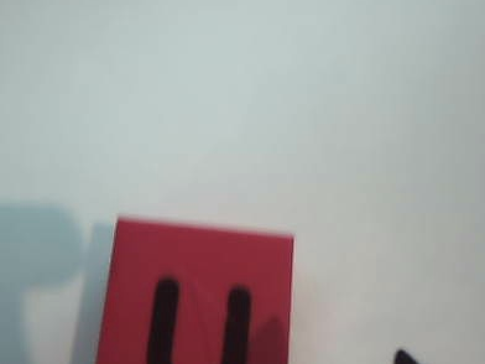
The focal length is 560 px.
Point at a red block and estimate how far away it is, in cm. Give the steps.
Position in the image: (194, 338)
Endpoints: (103, 318), (287, 337)
Size in the image = sqrt((287 - 103)^2 + (337 - 318)^2) = 185 px
True size: about 4.9 cm
Depth = focal length * true size / size in the image = 560 * 4.9 / 185 = 14.8 cm
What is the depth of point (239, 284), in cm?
15.3
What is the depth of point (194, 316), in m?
0.150
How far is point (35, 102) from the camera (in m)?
0.214
